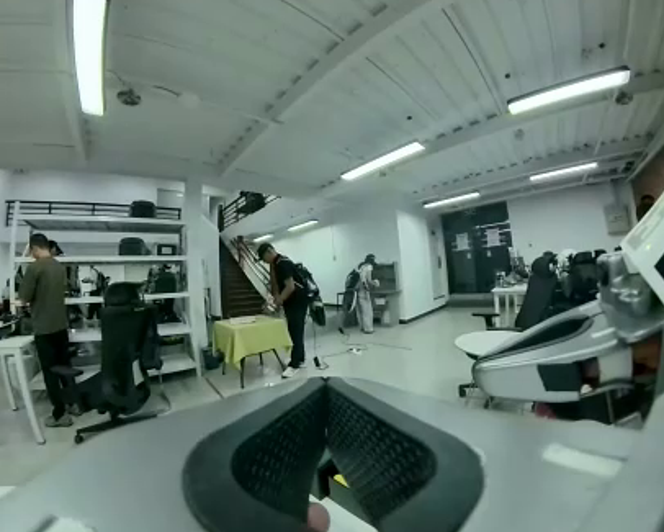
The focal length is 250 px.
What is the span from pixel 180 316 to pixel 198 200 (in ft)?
5.541

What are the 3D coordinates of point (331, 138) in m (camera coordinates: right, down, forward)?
(-0.007, -1.681, 3.013)

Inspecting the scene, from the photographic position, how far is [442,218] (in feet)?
20.359

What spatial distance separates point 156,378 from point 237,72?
329.2 cm

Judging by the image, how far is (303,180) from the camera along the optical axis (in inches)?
172.49

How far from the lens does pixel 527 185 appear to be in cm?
460.5

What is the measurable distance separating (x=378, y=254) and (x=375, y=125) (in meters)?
2.918

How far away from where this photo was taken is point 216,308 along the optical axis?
5.070 metres

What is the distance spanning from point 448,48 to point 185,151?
325.0cm

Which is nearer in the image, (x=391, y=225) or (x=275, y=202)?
(x=391, y=225)

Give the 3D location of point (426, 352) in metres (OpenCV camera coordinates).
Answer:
(1.272, 1.177, 3.127)

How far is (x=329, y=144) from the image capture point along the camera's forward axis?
10.393 feet

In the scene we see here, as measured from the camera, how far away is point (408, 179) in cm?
456.2

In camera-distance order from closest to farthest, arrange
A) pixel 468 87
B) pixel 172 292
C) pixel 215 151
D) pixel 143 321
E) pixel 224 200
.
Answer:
1. pixel 143 321
2. pixel 468 87
3. pixel 172 292
4. pixel 215 151
5. pixel 224 200

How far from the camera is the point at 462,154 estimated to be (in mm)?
3527

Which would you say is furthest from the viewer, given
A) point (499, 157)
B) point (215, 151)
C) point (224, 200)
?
point (224, 200)

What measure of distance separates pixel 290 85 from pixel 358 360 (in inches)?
126.14

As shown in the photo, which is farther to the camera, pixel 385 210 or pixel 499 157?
pixel 385 210

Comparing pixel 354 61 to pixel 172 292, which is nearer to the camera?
pixel 354 61

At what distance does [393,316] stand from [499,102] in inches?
161.00

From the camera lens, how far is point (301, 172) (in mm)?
4003

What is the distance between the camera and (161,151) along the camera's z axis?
2.716 meters

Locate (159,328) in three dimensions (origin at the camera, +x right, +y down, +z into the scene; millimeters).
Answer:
(-2081, 764, 2570)
